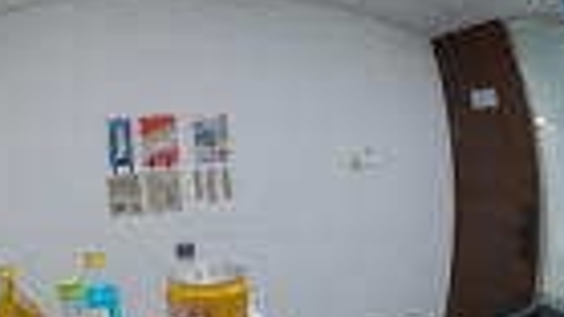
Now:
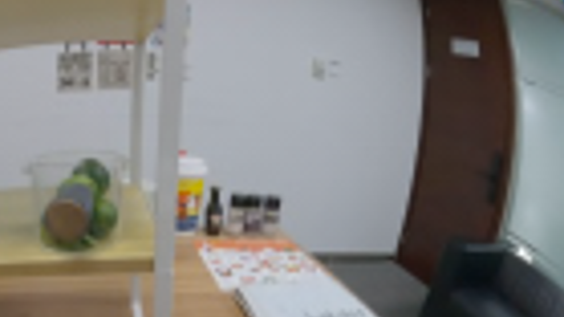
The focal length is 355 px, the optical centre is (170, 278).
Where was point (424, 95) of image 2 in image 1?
[453, 160]
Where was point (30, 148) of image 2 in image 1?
[89, 274]
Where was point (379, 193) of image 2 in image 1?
[422, 271]
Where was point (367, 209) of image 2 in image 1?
[413, 290]
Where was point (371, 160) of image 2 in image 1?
[412, 242]
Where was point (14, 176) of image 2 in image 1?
hidden
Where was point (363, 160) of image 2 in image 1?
[404, 244]
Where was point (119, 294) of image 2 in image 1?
out of view
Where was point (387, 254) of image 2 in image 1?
out of view
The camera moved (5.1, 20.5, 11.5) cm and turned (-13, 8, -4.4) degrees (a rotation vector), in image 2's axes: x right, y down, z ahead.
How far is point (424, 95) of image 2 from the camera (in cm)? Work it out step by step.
Same point in image 1: (453, 160)
Lens distortion: too large to triangulate
Depth by eye: about 193.4 cm
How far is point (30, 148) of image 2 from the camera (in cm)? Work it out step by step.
Same point in image 1: (89, 274)
Lens distortion: too large to triangulate
Depth by eye: about 177.4 cm
